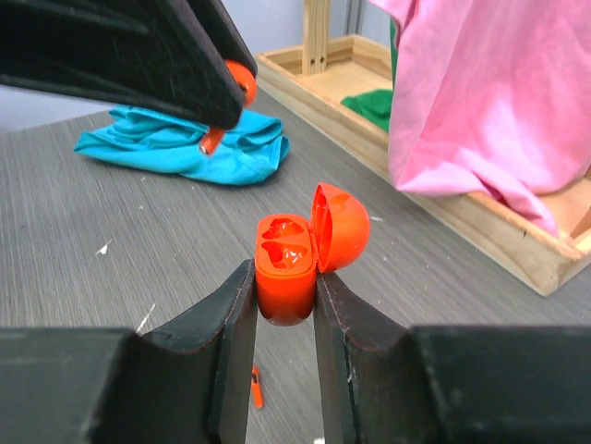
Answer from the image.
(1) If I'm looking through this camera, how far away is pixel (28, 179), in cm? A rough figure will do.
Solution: about 46 cm
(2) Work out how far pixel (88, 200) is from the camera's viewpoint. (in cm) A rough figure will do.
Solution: about 43 cm
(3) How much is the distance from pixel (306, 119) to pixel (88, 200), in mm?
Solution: about 328 mm
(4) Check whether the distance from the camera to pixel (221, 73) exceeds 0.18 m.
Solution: no
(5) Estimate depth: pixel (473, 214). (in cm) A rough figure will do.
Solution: about 37 cm
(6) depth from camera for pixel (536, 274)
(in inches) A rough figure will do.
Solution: about 13 in
